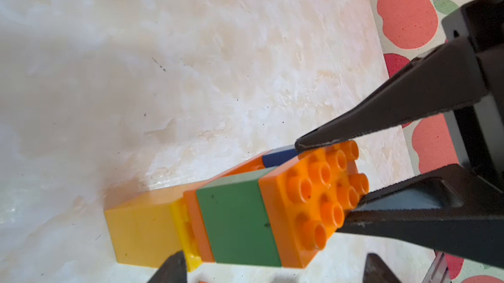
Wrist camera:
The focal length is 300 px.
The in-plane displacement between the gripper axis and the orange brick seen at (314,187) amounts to 0.6 inches to the right and 0.4 inches up.
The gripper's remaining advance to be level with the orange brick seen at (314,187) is 0.9 inches.
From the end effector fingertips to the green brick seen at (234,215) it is 1.1 inches.
